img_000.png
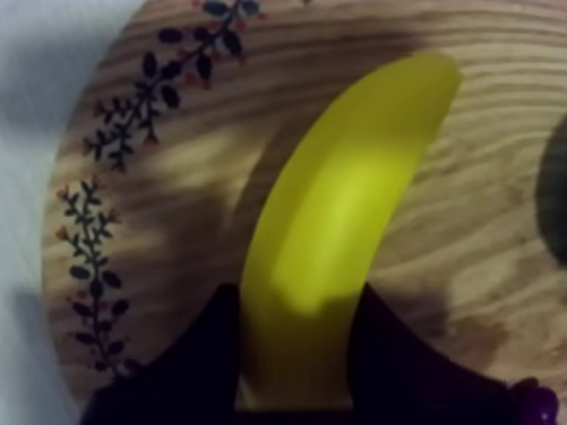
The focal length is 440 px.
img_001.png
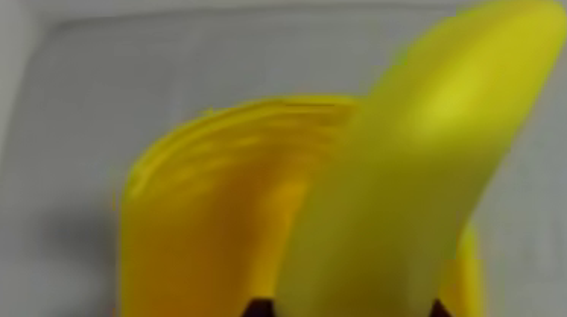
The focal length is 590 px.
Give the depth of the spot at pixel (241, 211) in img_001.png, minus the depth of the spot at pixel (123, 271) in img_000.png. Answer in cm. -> 24.8
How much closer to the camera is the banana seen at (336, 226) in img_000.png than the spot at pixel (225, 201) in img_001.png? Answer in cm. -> 29.0
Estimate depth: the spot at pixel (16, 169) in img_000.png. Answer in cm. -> 14.8
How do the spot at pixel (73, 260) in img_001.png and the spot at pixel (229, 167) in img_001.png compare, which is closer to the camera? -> spot at pixel (229, 167) in img_001.png
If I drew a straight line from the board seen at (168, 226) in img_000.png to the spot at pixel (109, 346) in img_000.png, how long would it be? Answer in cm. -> 5.3
